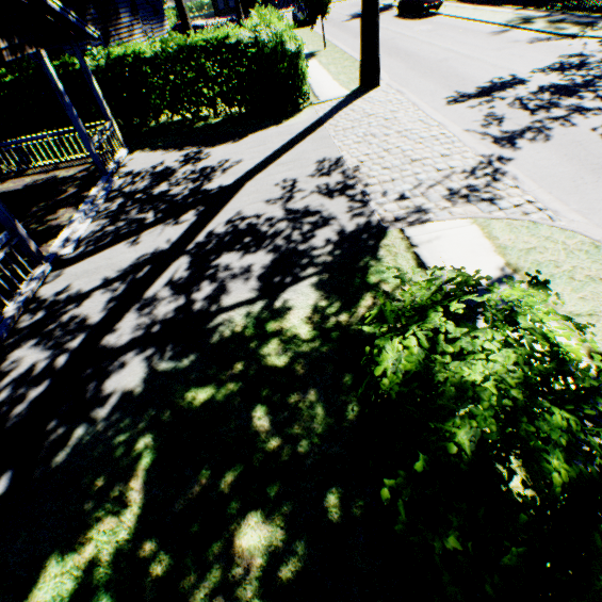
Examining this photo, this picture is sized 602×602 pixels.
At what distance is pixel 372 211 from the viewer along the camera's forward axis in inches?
307

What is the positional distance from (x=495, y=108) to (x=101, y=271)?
41.4ft

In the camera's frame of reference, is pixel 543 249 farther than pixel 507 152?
No

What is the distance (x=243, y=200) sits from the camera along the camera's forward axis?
9023 mm

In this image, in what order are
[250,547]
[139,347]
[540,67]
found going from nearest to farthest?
1. [250,547]
2. [139,347]
3. [540,67]

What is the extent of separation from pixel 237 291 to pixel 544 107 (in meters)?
11.3

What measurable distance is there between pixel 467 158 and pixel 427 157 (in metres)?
0.95

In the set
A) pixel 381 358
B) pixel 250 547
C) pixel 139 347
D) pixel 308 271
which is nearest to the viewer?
pixel 381 358

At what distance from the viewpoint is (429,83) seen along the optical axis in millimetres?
14204

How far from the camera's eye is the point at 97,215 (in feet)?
31.4

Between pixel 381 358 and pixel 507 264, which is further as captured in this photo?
pixel 507 264

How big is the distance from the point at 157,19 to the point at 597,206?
29.7 metres

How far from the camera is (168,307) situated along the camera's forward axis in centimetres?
631

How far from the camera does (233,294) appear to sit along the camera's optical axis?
250 inches

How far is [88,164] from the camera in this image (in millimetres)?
12602

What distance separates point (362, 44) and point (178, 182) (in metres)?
9.71

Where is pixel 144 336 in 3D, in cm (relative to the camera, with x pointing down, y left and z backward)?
(62, 274, -584)

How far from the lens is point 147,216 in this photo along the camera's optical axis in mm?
9105

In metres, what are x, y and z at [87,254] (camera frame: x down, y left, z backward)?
(-1.13, 5.18, -8.11)

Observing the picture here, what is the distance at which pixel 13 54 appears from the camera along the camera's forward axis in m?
7.89

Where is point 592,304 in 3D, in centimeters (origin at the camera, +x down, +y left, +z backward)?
(5, -416, -502)

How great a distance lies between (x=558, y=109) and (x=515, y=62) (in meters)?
6.07

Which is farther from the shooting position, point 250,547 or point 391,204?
point 391,204
